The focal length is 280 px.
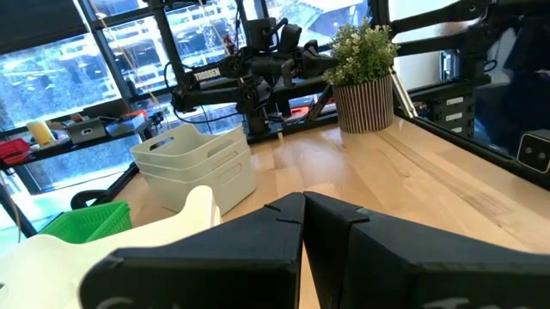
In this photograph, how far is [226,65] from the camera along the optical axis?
0.663m

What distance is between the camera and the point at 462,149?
527 mm

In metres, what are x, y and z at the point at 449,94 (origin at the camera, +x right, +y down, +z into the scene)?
(0.590, -0.209, 0.948)

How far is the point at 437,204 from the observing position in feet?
1.250

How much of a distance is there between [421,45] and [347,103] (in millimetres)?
460

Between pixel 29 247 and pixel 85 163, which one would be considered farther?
pixel 85 163

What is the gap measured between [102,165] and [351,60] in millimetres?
3048

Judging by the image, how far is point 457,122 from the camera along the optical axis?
98.4 cm

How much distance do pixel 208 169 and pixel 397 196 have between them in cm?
30.8

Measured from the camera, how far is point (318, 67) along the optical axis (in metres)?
0.623

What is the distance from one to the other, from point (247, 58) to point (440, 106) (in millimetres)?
711

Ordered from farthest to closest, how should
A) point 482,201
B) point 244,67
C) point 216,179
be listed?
point 244,67, point 216,179, point 482,201

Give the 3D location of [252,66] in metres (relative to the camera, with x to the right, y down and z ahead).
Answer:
(-0.059, -0.211, 0.657)

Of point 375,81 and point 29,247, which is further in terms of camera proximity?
point 375,81

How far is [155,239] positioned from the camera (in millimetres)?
331

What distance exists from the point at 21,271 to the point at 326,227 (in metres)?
0.347

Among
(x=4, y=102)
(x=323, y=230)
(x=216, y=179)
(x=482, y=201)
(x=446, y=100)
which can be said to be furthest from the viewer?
(x=4, y=102)

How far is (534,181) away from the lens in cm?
39.0

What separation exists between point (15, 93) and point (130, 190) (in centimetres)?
303.2

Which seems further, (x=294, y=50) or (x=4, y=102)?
(x=4, y=102)

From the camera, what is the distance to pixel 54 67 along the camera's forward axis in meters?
2.764

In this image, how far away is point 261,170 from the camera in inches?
25.70

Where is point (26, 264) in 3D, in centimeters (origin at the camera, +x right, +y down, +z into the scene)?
(-25.7, 11.2, 28.2)
